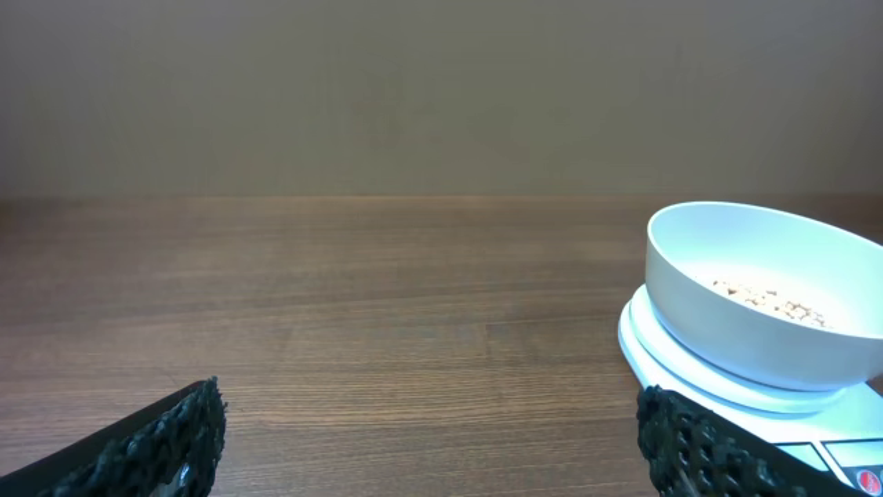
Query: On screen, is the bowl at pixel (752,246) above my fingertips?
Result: yes
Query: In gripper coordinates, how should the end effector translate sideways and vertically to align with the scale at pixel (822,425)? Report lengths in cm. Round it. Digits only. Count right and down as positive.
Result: 24, 15
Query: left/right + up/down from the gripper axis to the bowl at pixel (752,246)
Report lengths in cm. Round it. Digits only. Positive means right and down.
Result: 26, 9
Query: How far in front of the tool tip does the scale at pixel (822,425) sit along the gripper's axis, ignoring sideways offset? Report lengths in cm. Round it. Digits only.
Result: 13
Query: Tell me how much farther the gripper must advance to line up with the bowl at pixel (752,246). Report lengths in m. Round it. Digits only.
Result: 0.26
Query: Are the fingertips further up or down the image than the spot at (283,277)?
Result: down
